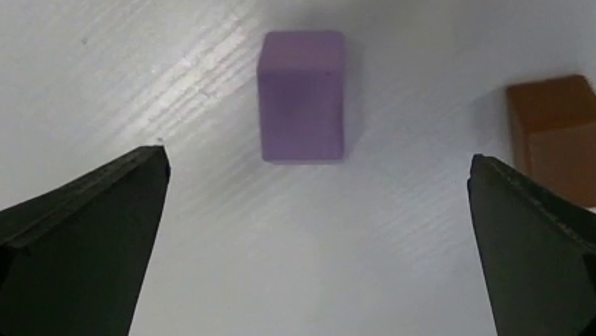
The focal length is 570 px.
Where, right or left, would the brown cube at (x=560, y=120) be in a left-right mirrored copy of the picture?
left
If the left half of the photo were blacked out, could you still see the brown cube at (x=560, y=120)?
yes
